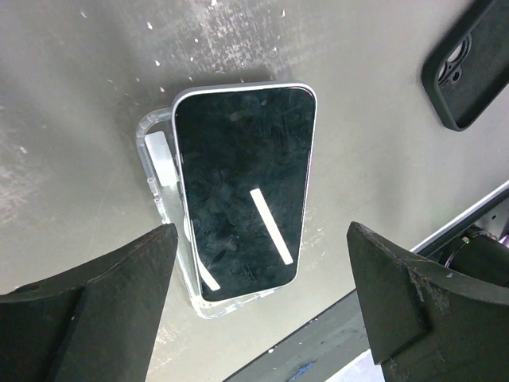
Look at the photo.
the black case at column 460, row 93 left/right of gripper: right
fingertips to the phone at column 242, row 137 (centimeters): 4.7
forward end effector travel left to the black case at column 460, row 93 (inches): 5.0
